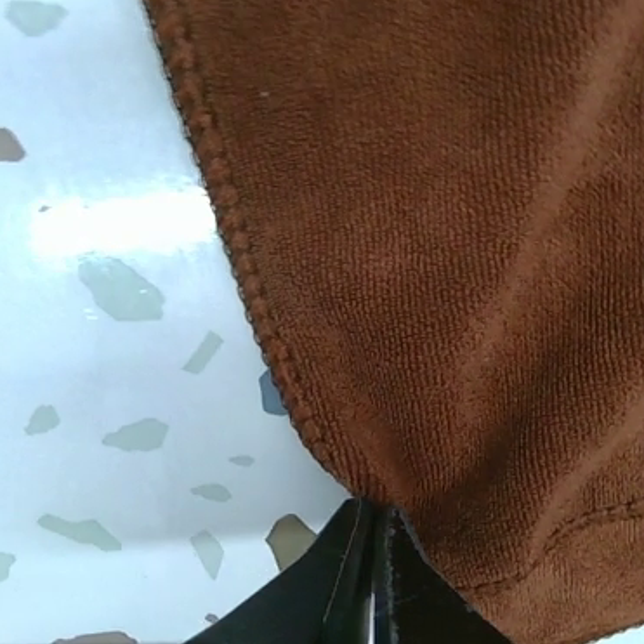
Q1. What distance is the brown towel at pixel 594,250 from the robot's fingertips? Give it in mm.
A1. 72 mm.

